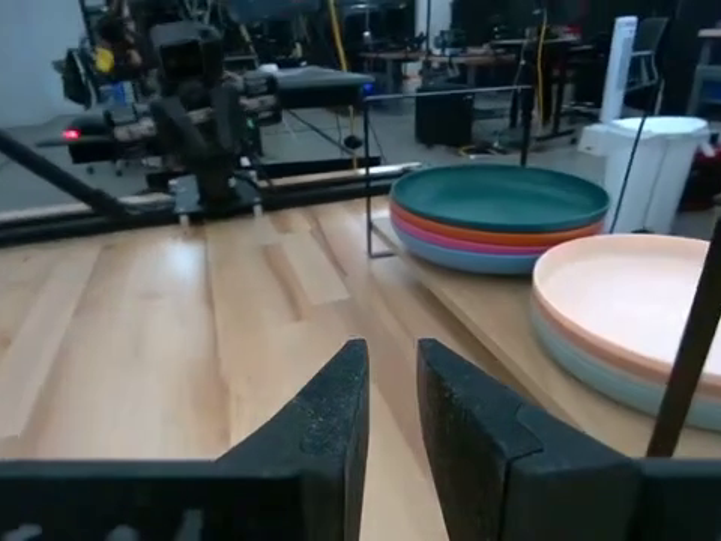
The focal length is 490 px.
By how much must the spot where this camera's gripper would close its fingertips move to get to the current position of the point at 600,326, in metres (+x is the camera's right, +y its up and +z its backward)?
(0.135, -0.015, -0.183)

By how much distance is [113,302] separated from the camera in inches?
19.38

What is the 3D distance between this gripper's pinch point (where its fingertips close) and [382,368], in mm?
275

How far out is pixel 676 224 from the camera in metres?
2.735

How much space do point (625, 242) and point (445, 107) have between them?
15.341ft

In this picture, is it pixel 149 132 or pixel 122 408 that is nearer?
pixel 122 408

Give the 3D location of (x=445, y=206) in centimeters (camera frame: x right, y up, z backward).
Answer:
(8.3, 6.3, -48.1)

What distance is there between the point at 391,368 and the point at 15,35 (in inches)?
203.29

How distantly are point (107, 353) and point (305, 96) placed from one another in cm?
92.9

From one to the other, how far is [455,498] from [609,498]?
43mm

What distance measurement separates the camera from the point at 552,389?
283mm

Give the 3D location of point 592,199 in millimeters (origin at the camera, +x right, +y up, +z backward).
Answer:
(207, 64, -437)

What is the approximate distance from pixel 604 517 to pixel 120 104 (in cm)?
56.4

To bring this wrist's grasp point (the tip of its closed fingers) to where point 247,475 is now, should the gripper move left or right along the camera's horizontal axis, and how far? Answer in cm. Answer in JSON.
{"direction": "left", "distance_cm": 1.6}

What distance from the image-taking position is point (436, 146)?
4870mm

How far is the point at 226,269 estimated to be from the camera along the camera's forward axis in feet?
1.815

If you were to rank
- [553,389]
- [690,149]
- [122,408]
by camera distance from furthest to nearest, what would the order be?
[690,149] → [122,408] → [553,389]

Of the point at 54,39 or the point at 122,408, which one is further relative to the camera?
the point at 54,39

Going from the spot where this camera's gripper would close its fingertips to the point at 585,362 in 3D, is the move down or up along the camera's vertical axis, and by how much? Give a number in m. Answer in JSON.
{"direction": "down", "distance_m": 0.033}

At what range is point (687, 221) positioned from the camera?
2.748 m

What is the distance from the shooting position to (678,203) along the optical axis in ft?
8.656

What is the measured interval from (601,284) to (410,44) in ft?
16.331

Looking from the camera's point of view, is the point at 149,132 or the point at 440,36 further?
the point at 440,36

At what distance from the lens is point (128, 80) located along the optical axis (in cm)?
52.4

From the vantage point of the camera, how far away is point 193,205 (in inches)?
27.76

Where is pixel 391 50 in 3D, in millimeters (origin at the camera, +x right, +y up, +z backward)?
(297, 2140, -4734)

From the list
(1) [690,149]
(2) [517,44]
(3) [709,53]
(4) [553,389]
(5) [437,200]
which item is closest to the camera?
(4) [553,389]
